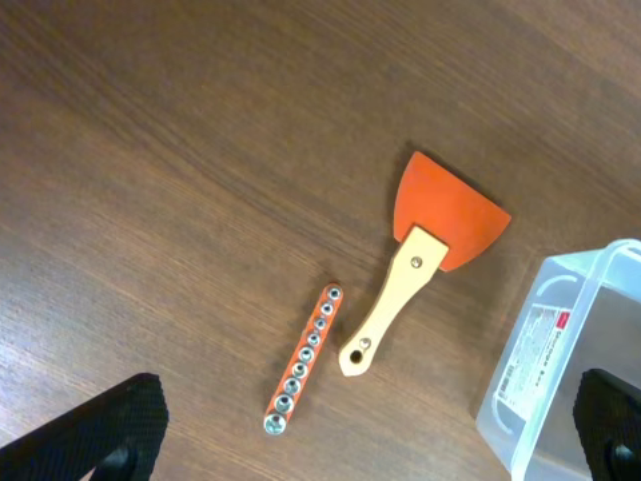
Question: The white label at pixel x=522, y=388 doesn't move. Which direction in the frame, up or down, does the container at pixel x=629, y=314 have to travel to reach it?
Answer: Down.

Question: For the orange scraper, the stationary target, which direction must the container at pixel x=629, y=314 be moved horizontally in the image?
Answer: Left.

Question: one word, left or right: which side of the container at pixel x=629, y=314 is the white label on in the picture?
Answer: Left.

